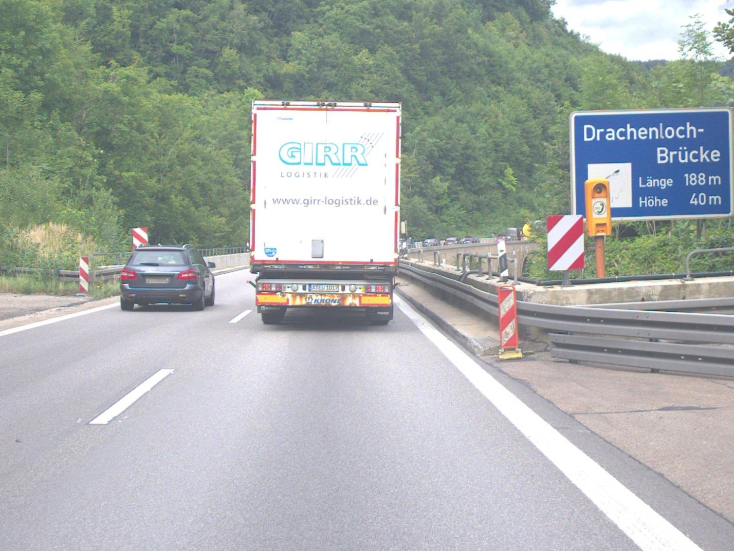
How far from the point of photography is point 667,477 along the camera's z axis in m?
11.1

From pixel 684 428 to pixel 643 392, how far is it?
3204 millimetres

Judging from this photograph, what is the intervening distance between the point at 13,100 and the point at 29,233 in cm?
2135

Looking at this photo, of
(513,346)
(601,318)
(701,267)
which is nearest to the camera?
(601,318)

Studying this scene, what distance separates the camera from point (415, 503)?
9779 millimetres

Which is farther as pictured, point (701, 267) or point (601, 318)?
point (701, 267)

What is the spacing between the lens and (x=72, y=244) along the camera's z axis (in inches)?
2206

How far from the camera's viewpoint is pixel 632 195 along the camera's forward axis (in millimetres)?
30637

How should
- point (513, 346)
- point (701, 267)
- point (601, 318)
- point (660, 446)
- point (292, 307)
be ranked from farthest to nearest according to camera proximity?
point (292, 307) > point (701, 267) > point (513, 346) > point (601, 318) > point (660, 446)

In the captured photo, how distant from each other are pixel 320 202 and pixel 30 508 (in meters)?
18.4

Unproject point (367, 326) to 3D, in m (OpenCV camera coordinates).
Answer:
(0.01, 0.89, 29.45)

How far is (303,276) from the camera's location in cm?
2787

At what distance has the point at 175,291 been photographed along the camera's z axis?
35.5 meters

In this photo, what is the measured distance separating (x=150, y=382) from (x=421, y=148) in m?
10.8

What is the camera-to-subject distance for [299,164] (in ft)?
90.4

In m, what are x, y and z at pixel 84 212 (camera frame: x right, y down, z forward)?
(-10.37, -2.29, 61.11)

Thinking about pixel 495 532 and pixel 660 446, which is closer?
pixel 495 532

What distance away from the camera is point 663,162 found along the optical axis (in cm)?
3077

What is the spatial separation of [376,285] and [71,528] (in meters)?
19.3

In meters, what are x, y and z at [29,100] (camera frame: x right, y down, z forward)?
(-15.37, -7.91, 75.86)

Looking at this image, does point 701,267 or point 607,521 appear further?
point 701,267

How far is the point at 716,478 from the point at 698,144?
20.3m

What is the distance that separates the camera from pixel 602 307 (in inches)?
797
